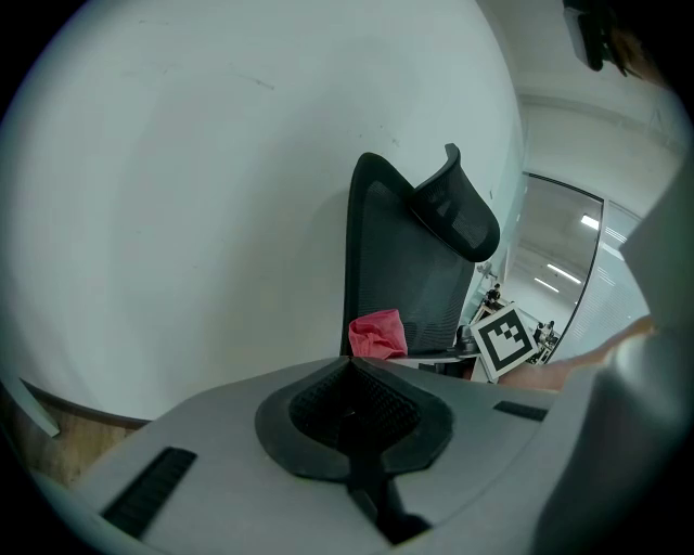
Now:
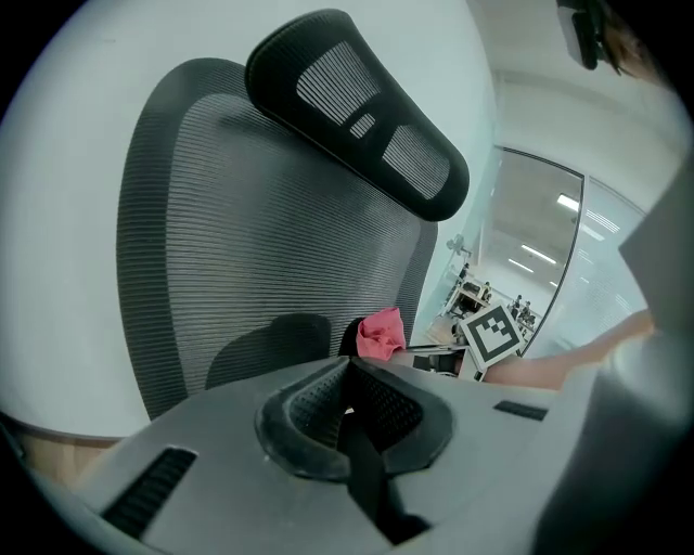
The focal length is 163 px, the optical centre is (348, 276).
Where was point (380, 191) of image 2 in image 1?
[448, 246]
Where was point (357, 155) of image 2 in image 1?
[443, 229]
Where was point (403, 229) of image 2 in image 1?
[457, 267]
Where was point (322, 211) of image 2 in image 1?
[425, 262]
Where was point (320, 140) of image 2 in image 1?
[430, 223]
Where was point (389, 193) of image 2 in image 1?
[453, 247]
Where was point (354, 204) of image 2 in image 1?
[437, 256]
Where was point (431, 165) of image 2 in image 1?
[478, 229]
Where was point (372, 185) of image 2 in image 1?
[445, 243]
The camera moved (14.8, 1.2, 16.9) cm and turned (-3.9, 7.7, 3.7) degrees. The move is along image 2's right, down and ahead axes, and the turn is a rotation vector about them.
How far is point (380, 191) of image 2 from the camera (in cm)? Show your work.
In image 1: (448, 246)
Lens distortion: too large to triangulate
Estimated depth ≈ 23.2 cm
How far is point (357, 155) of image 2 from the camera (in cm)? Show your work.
In image 1: (443, 229)
Lens distortion: too large to triangulate
Estimated depth ≈ 17.8 cm
